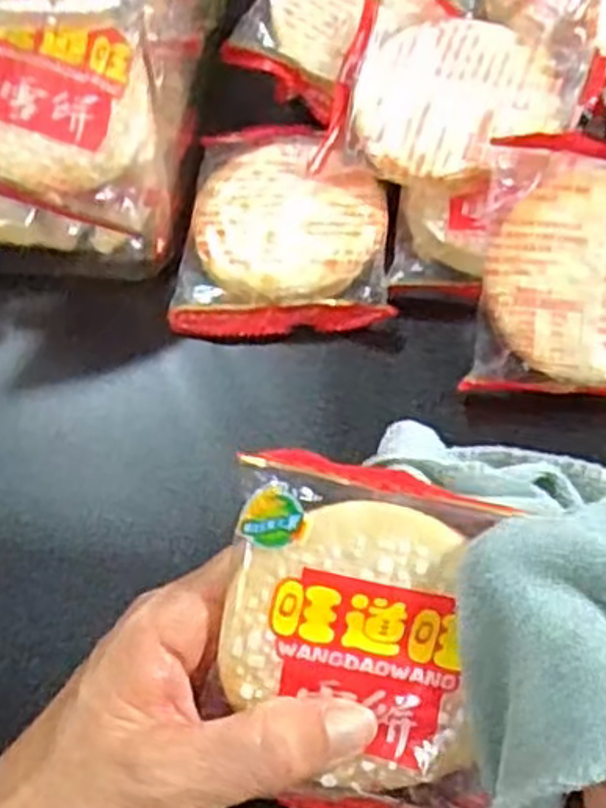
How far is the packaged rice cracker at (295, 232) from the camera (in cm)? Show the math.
Opposite edges: (167, 310), (395, 310)
Real size ≈ 9.4 cm
Size in the image = 395 - 167 = 228 px
Focal length ≈ 930 px
Distance from the camera = focal length * real size / size in the image = 930 * 9.4 / 228 = 38.3 cm
